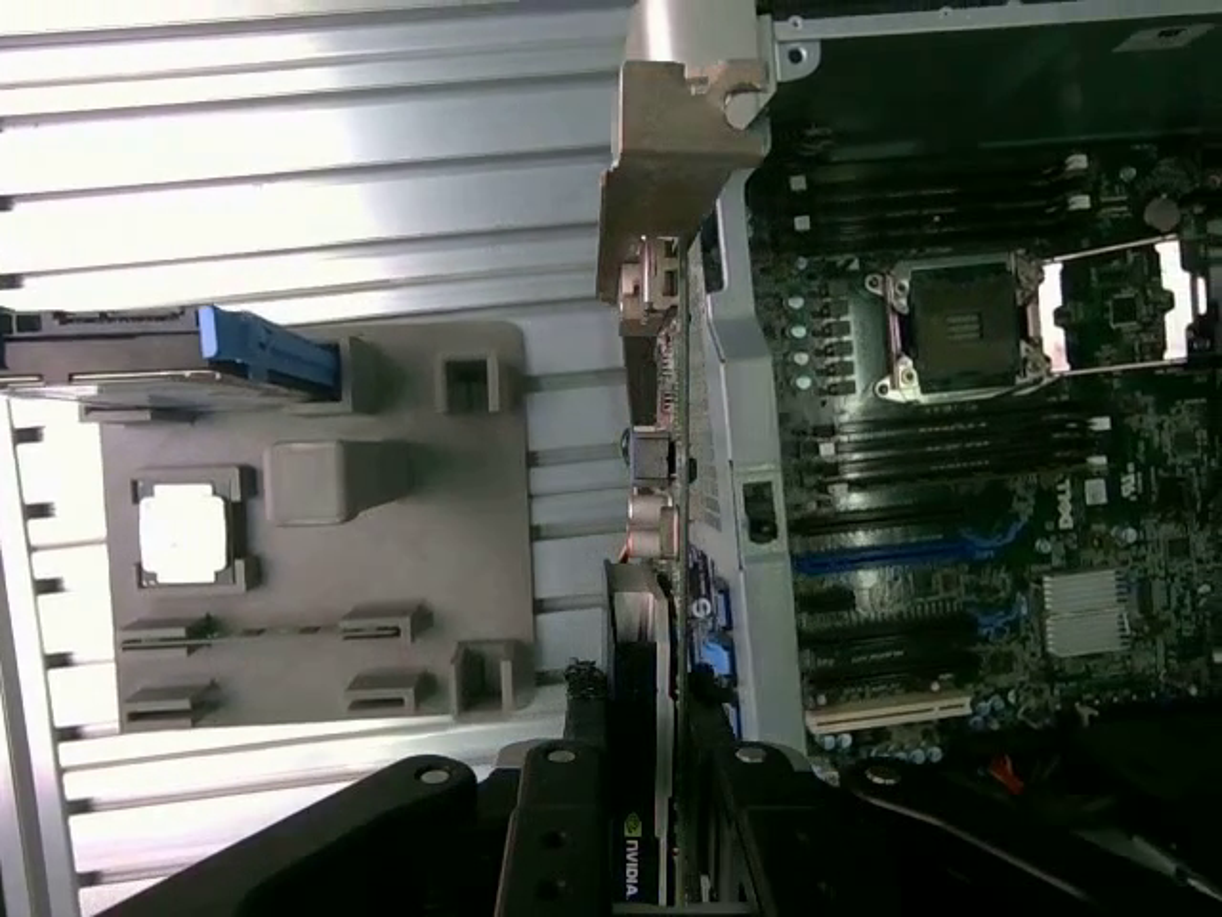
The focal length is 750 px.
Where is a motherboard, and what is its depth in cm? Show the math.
Location: (999, 402)
Edge pixels: (985, 155), (985, 740)
Span in pixels = 740 − 155 = 585 px
Real span ≈ 31.1 cm
Depth = focal length × real span ÷ span in pixels = 750 × 31.1 ÷ 585 = 39.9 cm
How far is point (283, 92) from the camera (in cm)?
39.3
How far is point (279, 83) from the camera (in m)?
0.393
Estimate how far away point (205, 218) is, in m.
0.395
